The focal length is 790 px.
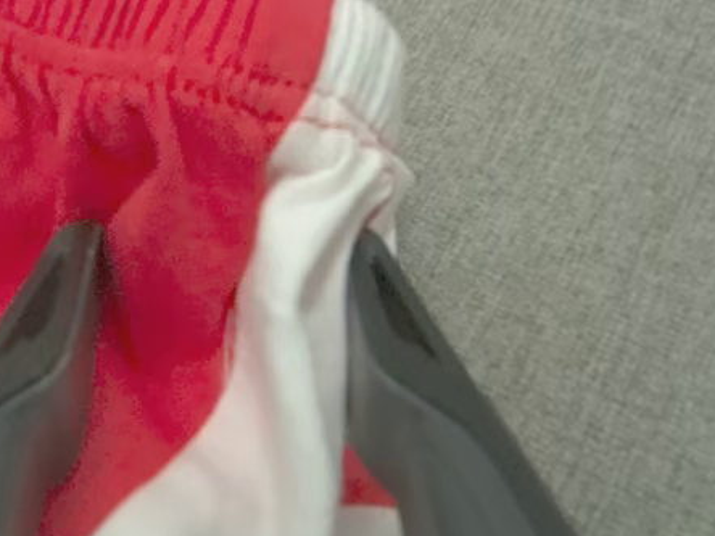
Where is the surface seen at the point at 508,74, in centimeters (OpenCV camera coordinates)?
(3.1, -4.1, 16.9)

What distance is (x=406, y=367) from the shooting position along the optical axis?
0.270ft

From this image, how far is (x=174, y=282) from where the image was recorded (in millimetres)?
90

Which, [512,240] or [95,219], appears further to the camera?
[512,240]

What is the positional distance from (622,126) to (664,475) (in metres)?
0.066

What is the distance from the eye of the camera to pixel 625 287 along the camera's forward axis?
0.482 ft

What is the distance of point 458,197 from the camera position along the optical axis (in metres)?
0.156

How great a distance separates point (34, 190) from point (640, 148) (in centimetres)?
11.4

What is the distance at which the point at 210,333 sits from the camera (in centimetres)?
9.4

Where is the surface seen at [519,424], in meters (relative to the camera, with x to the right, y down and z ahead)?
(0.025, 0.025, 0.137)

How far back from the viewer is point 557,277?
5.83 inches

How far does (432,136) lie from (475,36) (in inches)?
1.11

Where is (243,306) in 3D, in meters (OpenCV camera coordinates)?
(-0.012, 0.004, 0.086)

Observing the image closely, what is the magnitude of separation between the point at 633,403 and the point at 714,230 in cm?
3.6

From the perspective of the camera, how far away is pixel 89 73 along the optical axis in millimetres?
86

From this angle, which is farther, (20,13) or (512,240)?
(512,240)

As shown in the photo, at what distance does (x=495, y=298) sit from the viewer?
5.78 inches

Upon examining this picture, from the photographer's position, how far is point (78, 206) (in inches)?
3.77

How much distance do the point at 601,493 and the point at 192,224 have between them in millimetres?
81

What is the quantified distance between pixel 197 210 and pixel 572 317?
0.263 feet

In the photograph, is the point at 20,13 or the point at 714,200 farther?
the point at 714,200
